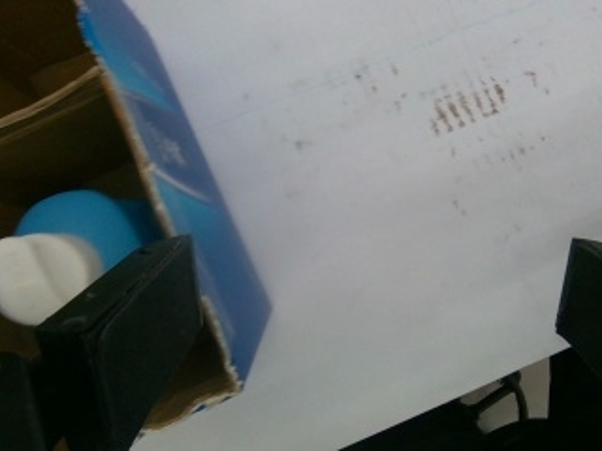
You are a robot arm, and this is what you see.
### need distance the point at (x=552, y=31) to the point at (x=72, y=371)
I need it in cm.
42.0 cm

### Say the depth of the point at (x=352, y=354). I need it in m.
0.349 m

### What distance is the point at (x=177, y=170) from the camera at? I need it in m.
0.230 m

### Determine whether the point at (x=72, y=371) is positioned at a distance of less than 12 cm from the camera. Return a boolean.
true

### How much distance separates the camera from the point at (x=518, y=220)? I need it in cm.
34.4 cm

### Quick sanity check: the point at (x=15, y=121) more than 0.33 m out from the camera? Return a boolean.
false

